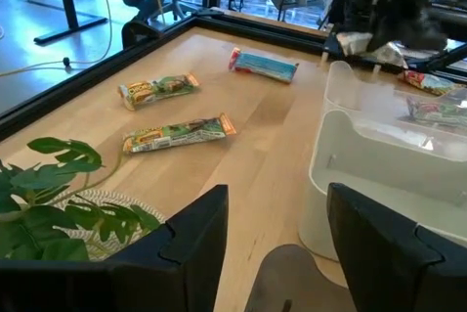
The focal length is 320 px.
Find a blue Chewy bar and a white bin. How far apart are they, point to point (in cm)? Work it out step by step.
Blue Chewy bar: at (246, 62), depth ≈ 56.3 cm
White bin: at (389, 156), depth ≈ 35.3 cm
Gap across the image ≈ 22.2 cm
Depth gap = 56.3 − 35.3 = 21.0 cm
Distance = √(gap across the image² + depth gap²) = √(22.2² + 21.0²) = 30.6 cm
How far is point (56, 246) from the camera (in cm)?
16.4
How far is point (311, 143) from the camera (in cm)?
42.9
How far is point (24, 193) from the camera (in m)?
0.18
